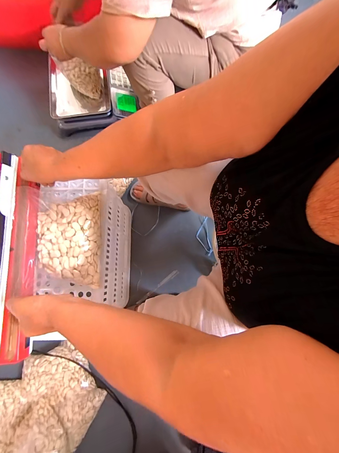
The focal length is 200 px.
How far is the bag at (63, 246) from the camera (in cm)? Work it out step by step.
Edges: (94, 192), (95, 288)
Actual size ≈ 21.1 cm
Size in pixels = √((95 − 94)² + (288 − 192)²) = 96 px
Depth = focal length × actual size / size in pixels = 200 × 21.1 / 96 = 44.0 cm
